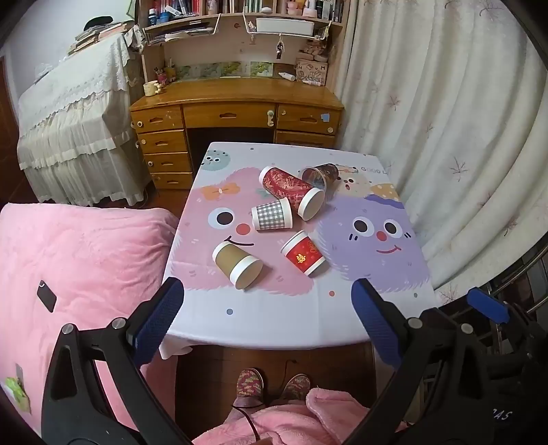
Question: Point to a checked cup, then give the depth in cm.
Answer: (272,215), 54.7 cm

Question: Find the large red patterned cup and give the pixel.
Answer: (291,192)

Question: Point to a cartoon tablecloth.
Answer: (343,318)

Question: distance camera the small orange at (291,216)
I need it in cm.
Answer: I can't spot any small orange.

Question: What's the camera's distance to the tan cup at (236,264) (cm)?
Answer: 43.7 cm

